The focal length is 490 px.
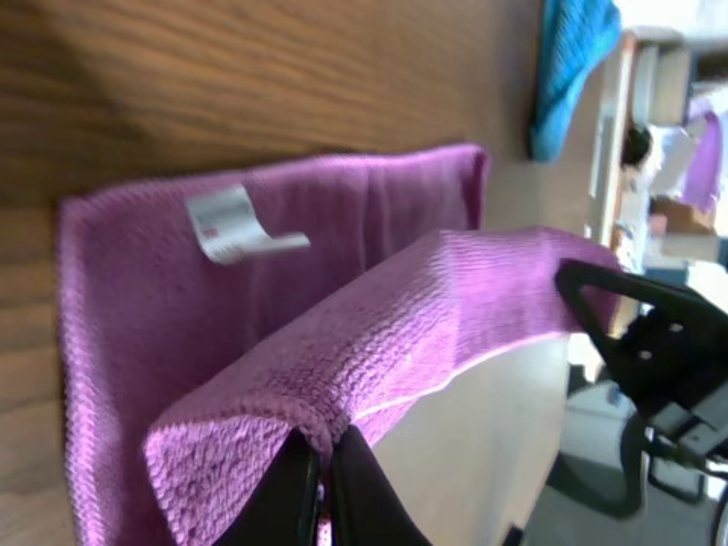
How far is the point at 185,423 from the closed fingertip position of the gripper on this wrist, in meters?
0.03

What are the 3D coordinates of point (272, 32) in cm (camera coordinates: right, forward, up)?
(-3.1, 16.5, 8.2)

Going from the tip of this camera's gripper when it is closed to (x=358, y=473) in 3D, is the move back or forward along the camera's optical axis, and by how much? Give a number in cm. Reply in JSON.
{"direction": "back", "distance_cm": 2.4}

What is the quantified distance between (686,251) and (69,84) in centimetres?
190.4

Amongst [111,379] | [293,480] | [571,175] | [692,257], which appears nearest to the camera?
[293,480]

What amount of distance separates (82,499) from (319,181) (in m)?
0.13

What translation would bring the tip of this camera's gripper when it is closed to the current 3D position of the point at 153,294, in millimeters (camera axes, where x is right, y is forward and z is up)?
(-50, 40, 28)

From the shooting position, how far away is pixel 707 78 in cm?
136.2

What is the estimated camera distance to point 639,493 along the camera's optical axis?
170.5 centimetres

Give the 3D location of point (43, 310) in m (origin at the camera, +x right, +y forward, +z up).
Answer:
(-0.076, 0.110, -0.009)

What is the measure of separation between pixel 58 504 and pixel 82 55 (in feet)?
0.37

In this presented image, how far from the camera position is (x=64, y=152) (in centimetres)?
11.0

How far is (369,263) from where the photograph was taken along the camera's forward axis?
23.2 cm

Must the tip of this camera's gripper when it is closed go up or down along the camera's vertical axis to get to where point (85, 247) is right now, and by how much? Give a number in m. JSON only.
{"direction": "up", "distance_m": 0.040}

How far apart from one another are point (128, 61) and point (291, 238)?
83 millimetres

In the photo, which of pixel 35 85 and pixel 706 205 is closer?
pixel 35 85

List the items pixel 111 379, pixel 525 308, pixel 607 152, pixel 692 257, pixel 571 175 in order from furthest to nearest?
pixel 692 257
pixel 607 152
pixel 571 175
pixel 525 308
pixel 111 379

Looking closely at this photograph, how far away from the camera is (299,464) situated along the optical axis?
0.07m

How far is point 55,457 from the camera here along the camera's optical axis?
117mm

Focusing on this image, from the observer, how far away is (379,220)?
0.24 metres

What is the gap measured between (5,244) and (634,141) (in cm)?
137.5

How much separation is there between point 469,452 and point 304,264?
0.32 m

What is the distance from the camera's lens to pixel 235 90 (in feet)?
0.51

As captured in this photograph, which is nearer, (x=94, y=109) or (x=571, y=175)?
(x=94, y=109)

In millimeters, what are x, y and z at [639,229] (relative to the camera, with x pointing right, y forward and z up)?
(672, 1267, 106)

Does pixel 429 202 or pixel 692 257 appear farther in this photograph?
pixel 692 257

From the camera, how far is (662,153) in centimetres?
125.0
